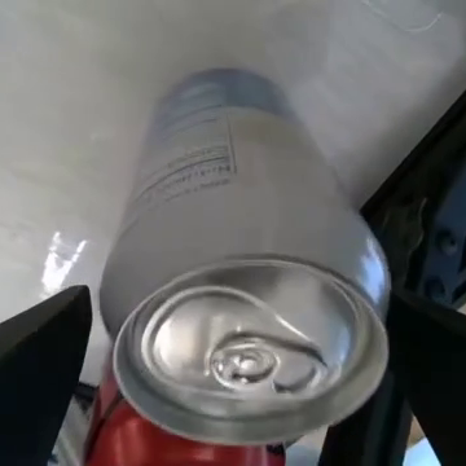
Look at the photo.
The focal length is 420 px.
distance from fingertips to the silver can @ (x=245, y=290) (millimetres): 26
